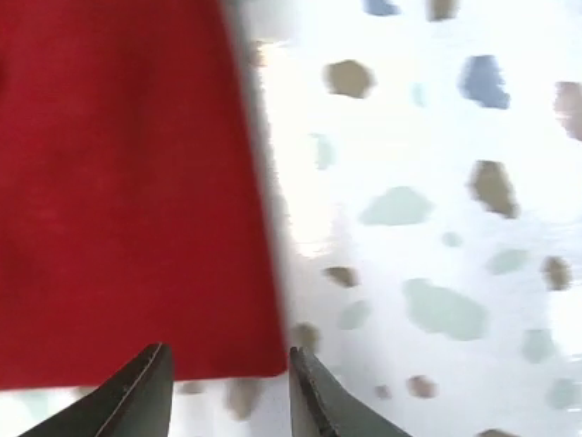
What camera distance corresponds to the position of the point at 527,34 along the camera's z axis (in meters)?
0.17

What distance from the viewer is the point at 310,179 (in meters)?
0.18

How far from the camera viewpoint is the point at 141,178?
0.18 m

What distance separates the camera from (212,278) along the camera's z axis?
7.18 inches

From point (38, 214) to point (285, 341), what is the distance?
99 millimetres

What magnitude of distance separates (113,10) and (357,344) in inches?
5.46

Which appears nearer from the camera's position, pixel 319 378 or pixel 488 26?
pixel 319 378

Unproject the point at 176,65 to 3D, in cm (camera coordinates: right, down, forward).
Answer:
(-3.8, -5.0, 18.3)

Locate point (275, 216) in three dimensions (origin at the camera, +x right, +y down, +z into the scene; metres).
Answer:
(-0.005, 0.000, 0.187)

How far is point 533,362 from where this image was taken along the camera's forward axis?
16.9 cm

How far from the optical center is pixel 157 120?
0.603ft

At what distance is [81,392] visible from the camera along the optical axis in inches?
7.92

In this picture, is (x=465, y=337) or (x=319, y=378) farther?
(x=465, y=337)

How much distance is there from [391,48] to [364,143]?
3.0 centimetres

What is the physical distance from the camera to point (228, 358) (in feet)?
0.61

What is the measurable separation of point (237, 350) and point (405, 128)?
0.09m

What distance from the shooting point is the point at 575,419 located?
0.17 metres

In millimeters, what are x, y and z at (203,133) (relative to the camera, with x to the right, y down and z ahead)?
(-29, -28, 182)

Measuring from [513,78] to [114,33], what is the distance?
0.13 metres

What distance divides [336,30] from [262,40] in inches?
0.97

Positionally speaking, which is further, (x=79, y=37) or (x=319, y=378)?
(x=79, y=37)
